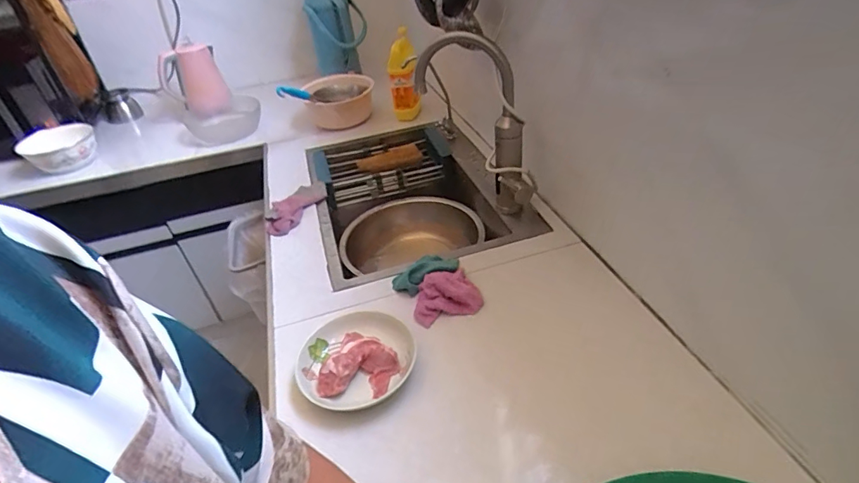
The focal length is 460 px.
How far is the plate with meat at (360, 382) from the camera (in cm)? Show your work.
Opposite edges: (297, 361), (415, 361)
Physical size ≈ 18.3 cm
Size in pixels = 415 − 297 = 118 px
Distance = focal length × physical size / size in pixels = 460 × 18.3 / 118 = 71.3 cm
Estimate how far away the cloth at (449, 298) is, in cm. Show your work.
Opposite edges: (413, 316), (482, 296)
Physical size ≈ 12.6 cm
Size in pixels = √((482 − 413)² + (316 − 296)²) = 72 px
Distance = focal length × physical size / size in pixels = 460 × 12.6 / 72 = 80.5 cm
